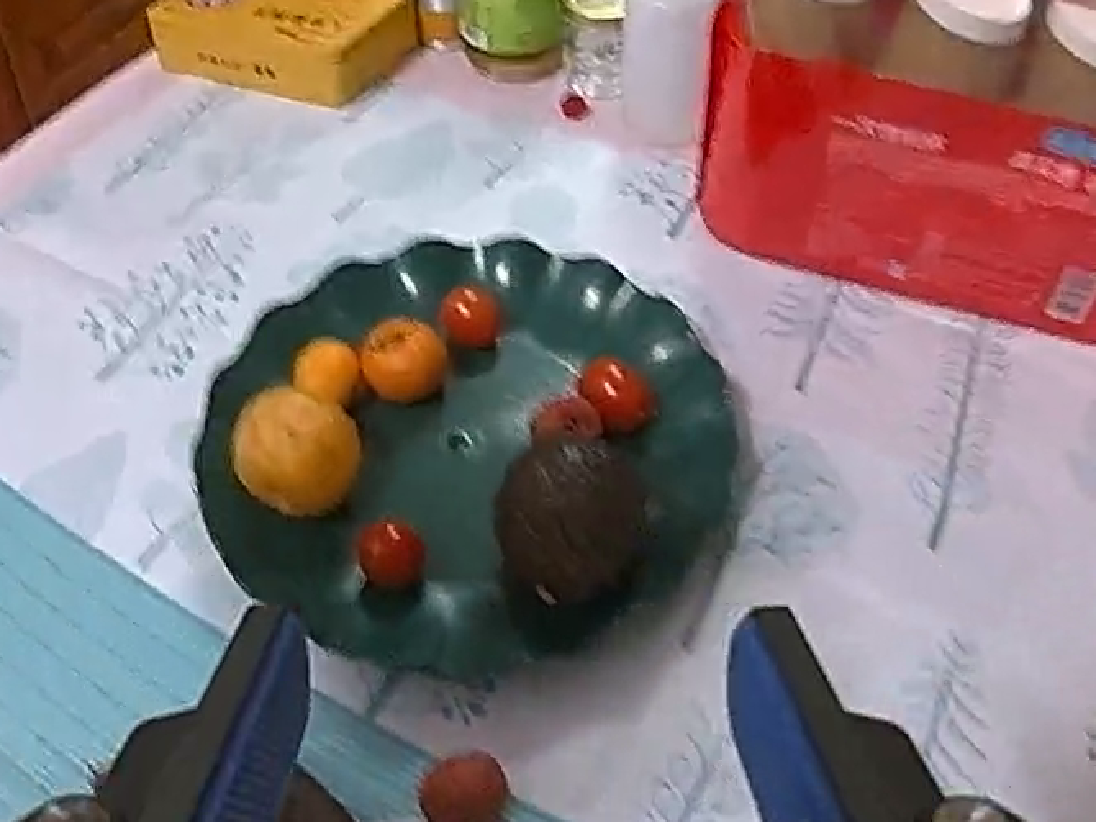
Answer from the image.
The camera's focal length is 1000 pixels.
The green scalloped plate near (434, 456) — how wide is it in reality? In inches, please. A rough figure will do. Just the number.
9
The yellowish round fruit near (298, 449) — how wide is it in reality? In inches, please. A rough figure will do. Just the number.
2
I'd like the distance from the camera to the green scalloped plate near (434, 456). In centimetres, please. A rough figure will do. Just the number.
45
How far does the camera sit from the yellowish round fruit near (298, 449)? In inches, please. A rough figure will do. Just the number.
16
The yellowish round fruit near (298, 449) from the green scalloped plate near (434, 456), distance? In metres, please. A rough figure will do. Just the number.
0.07
